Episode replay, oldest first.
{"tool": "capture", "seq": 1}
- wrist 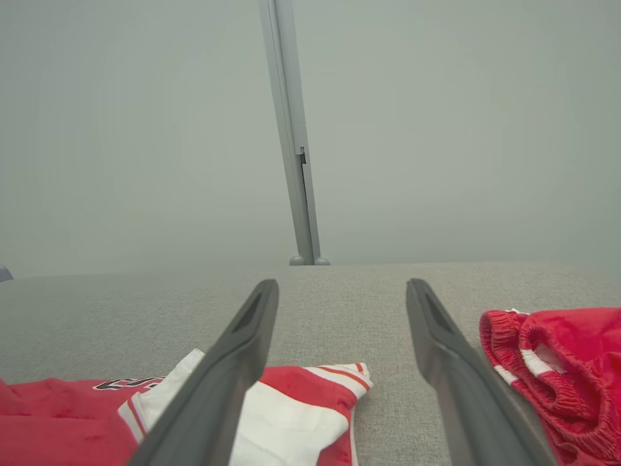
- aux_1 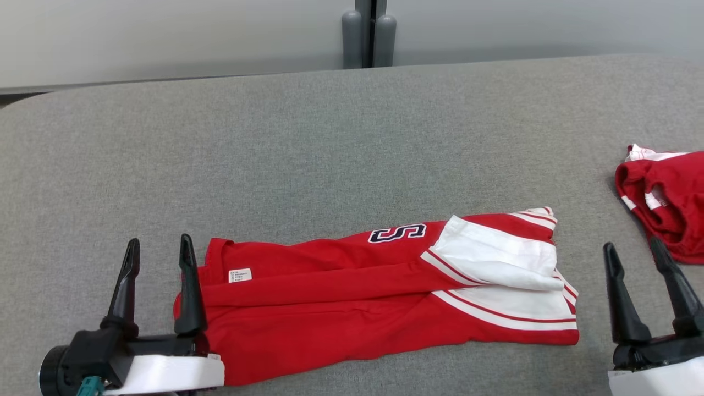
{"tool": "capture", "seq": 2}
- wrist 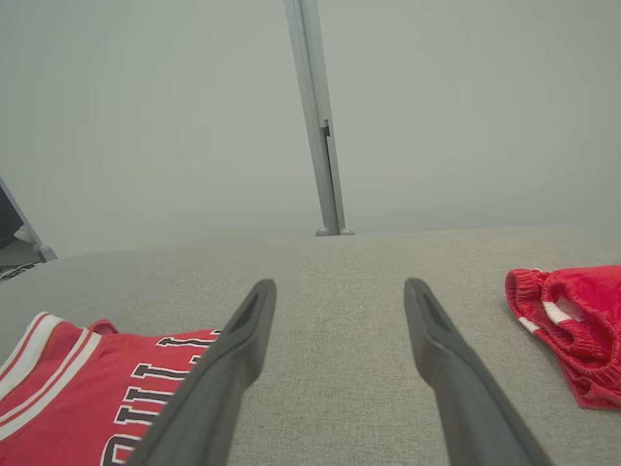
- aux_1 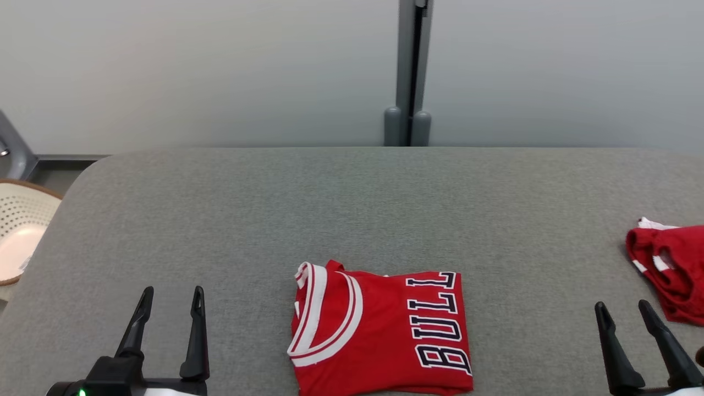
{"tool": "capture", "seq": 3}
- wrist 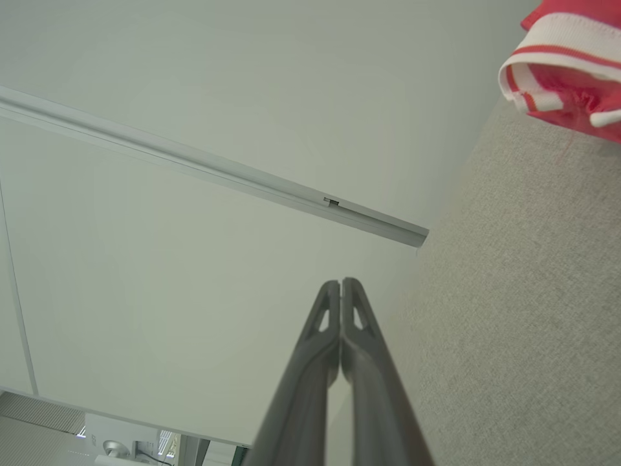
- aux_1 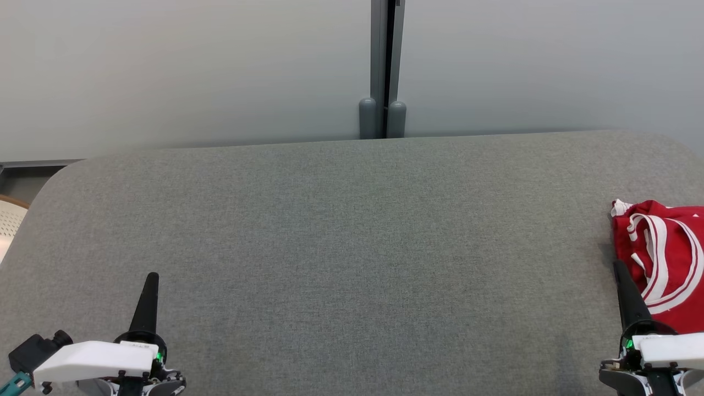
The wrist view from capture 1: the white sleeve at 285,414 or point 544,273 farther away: Point 544,273
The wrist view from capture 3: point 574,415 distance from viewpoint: 14.7 cm
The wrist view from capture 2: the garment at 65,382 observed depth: 25.8 cm
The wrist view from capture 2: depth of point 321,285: 37.7 cm
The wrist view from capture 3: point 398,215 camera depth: 73.5 cm
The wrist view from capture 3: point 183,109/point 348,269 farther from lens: Point 348,269
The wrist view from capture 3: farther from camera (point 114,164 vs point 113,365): Point 113,365
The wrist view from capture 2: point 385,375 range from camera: 24.8 cm
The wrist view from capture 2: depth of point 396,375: 24.8 cm
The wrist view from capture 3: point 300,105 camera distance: 66.5 cm
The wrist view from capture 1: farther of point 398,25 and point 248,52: Point 248,52
